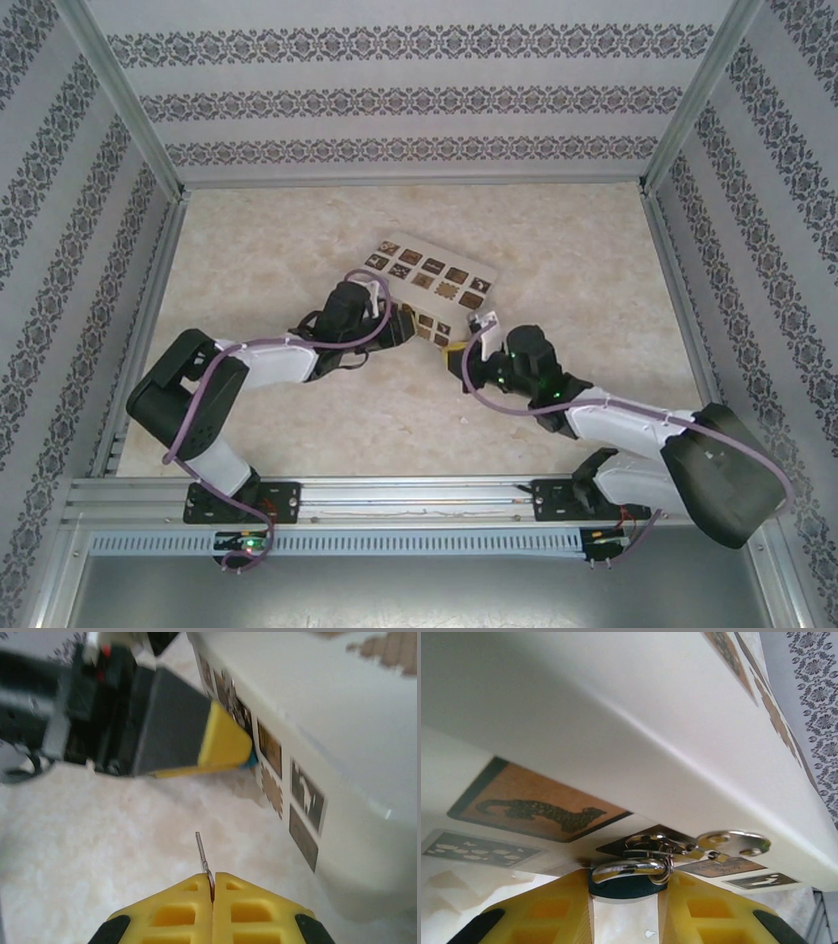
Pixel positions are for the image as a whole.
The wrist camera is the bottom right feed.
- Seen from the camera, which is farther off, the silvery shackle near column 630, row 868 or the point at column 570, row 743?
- the silvery shackle near column 630, row 868
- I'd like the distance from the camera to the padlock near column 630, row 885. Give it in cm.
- 8.5 cm
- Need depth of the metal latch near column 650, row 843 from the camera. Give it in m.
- 0.077 m
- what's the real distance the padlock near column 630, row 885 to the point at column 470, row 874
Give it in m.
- 0.081 m
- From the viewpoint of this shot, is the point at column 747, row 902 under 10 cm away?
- yep
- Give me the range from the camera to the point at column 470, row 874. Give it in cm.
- 11.8 cm
